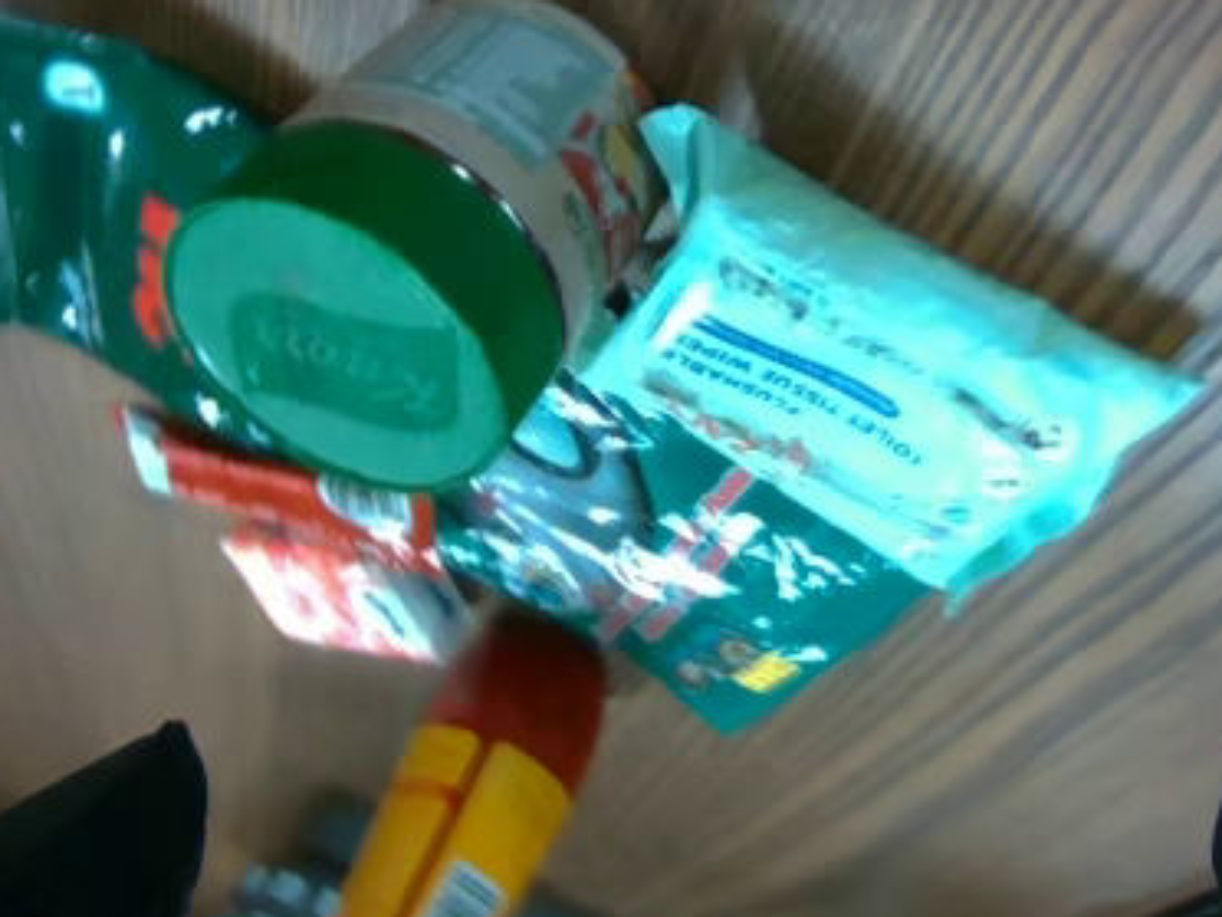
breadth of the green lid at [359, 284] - 6 cm.
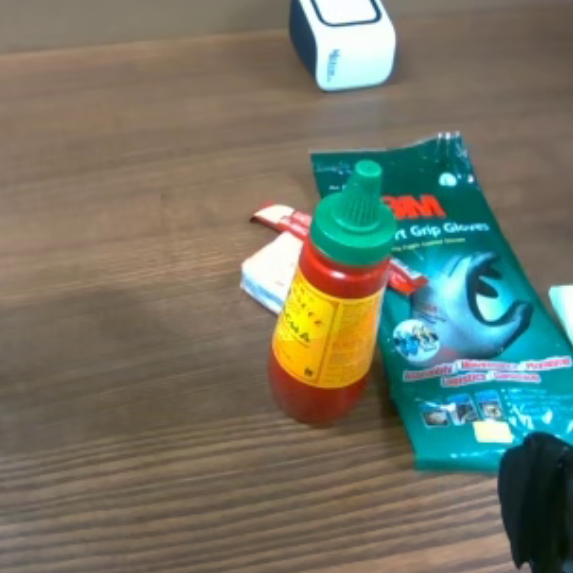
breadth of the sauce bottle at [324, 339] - 5 cm.
